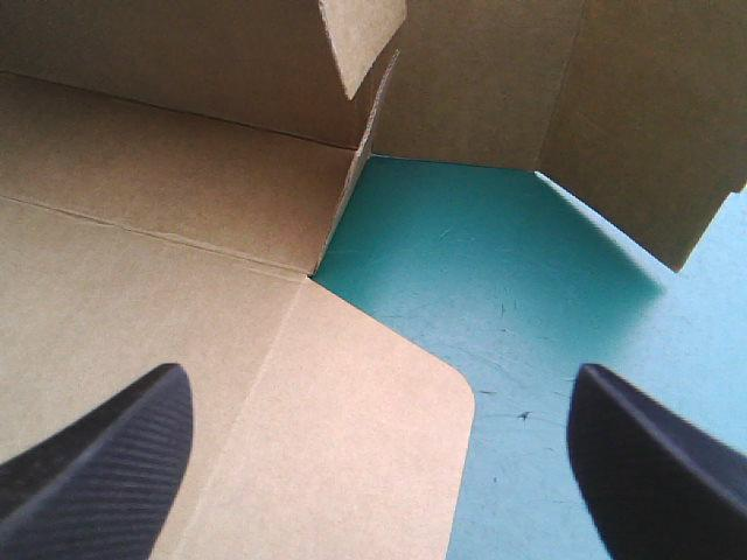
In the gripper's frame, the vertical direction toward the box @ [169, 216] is down.
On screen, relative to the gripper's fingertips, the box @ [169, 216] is higher.
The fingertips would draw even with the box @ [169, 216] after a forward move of 203 mm.
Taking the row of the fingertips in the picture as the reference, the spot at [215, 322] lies above it.
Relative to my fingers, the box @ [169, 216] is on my left.
